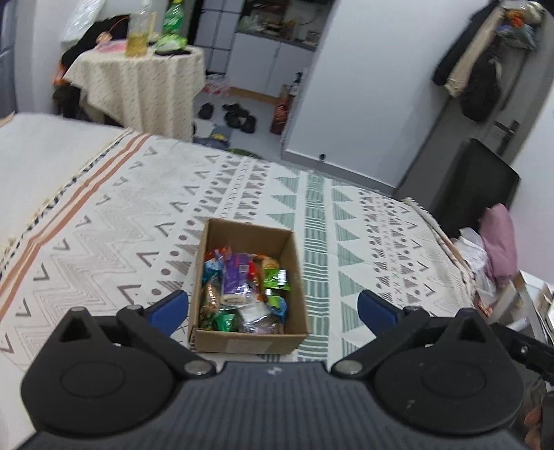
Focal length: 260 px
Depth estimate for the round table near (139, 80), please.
Maybe 0.705 metres.
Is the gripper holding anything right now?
No, the gripper is open and isn't holding anything.
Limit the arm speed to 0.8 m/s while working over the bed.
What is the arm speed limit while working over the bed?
The arm speed limit is 0.8 m/s.
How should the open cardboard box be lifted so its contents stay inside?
Keep it level and support it from below or by opposite sides, since its top is open.
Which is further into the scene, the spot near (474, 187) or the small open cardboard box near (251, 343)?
Looks like the spot near (474, 187).
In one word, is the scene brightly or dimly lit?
Brightly
